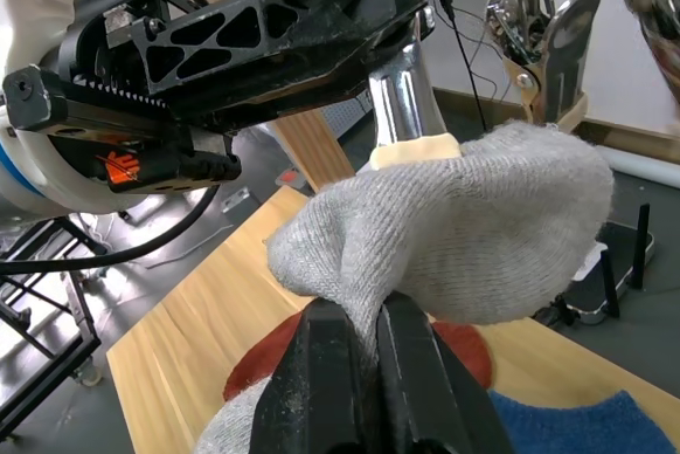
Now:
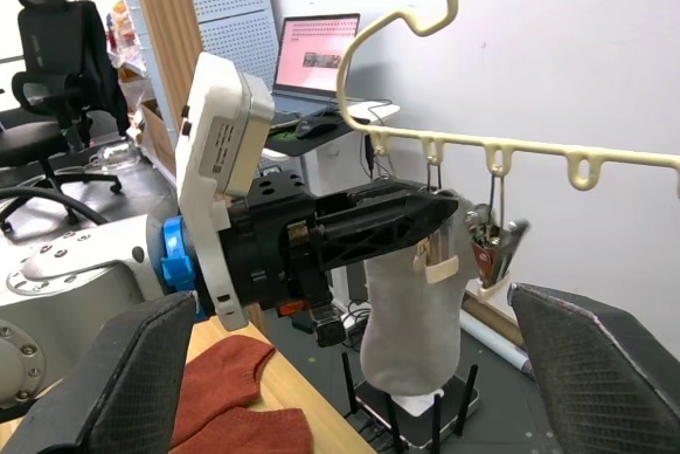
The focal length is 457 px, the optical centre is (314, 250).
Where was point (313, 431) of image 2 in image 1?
[485, 335]
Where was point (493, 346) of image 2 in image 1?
[658, 178]
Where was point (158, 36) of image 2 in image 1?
out of view
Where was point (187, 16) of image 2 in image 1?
out of view
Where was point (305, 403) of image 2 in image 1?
hidden
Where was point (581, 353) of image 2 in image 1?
on the gripper
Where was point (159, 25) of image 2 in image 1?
out of view
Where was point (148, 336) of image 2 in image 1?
on the gripper
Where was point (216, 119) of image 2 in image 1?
out of view
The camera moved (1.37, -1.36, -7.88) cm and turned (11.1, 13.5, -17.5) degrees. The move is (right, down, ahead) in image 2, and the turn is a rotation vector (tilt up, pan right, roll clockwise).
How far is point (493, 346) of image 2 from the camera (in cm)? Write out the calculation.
Same point in image 1: (658, 178)
Lens distortion: too large to triangulate
Depth by eye: about 123.0 cm
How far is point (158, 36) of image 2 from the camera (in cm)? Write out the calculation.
Same point in image 1: out of view, so can't triangulate
Depth by eye: about 41.3 cm
